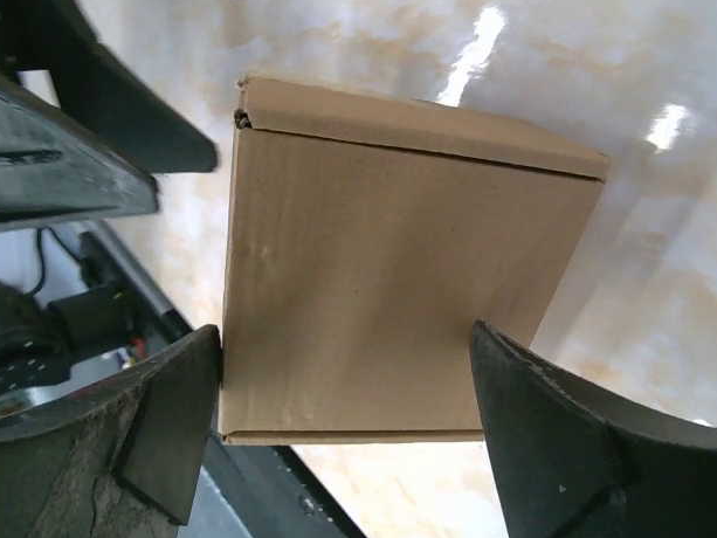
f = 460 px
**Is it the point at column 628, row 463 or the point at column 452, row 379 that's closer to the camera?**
The point at column 628, row 463

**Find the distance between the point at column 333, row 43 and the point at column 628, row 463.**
0.216 meters

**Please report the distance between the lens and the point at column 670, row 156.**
0.148 meters

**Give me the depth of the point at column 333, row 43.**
0.222 meters

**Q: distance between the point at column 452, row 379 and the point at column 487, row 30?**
0.132 meters

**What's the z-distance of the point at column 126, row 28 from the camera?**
0.338 meters

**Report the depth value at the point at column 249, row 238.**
0.121 meters

